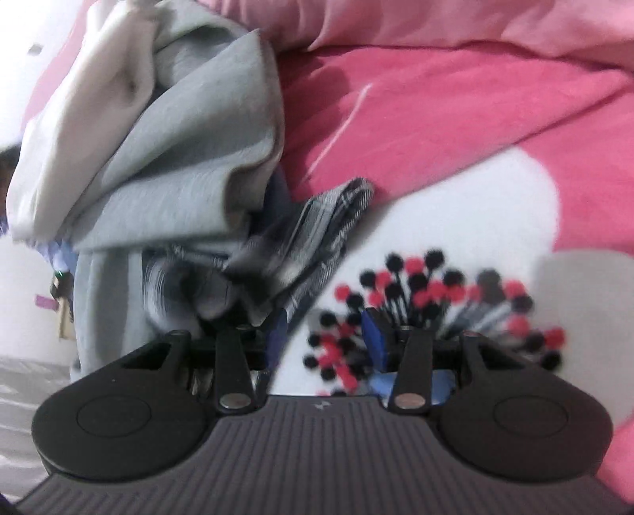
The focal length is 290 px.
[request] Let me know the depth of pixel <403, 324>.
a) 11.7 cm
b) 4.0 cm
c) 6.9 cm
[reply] a
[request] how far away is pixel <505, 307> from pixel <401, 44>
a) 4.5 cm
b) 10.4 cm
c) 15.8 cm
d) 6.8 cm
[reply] c
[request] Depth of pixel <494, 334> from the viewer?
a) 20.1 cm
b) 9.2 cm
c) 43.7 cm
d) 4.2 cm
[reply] b
